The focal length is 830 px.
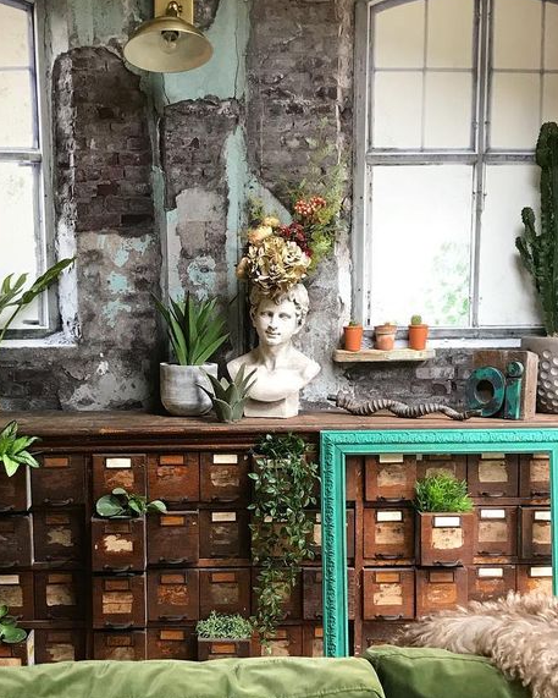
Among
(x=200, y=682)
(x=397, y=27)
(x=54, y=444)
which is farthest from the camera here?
(x=397, y=27)

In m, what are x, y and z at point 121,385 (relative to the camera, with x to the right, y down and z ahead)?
(-0.68, 0.16, 3.50)

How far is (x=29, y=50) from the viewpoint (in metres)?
3.48

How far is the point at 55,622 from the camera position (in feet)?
9.97

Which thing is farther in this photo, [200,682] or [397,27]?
[397,27]

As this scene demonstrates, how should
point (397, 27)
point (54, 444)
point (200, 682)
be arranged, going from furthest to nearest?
point (397, 27) → point (54, 444) → point (200, 682)

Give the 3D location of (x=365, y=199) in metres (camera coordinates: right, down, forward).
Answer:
(0.37, -0.64, 3.64)

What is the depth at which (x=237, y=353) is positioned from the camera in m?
3.47

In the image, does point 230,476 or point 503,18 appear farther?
point 503,18

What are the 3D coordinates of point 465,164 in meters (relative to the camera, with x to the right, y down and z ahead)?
(0.80, -0.79, 3.67)

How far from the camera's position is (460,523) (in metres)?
3.08

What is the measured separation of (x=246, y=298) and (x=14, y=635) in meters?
1.59

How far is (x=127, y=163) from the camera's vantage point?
3449mm

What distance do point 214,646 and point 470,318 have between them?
178cm

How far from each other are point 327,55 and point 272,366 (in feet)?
4.22

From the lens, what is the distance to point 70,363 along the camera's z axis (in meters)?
3.49

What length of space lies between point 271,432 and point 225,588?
0.62m

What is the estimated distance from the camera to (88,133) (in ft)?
11.3

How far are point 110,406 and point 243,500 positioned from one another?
2.65 ft

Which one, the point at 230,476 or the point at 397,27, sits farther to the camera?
the point at 397,27

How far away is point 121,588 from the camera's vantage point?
2986mm

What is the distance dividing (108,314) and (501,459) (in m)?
1.69

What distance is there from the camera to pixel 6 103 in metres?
3.49
